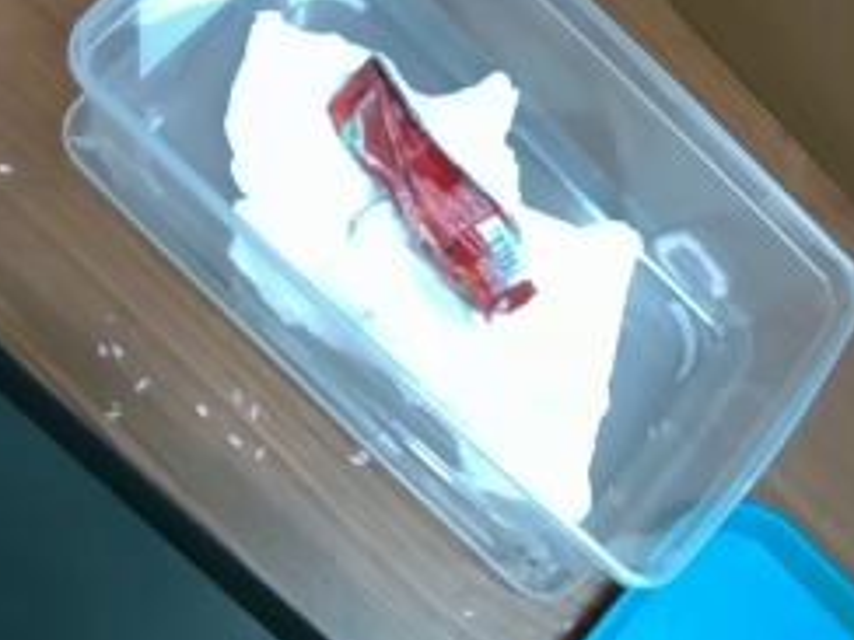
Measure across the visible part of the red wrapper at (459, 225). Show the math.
True size ~ 13.4 cm
Endpoints: (343, 87), (523, 302)
Size in the image = sqrt((523 - 343)**2 + (302 - 87)**2) = 280 px
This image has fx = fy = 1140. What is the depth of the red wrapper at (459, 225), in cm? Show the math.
Distance from the camera = focal length * true size / size in the image = 1140 * 13.4 / 280 = 54.6 cm
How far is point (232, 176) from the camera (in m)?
0.530
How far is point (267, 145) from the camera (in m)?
0.534
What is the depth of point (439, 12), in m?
0.560
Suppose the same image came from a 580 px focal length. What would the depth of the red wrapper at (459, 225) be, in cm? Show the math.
Distance from the camera = focal length * true size / size in the image = 580 * 13.4 / 280 = 27.8 cm
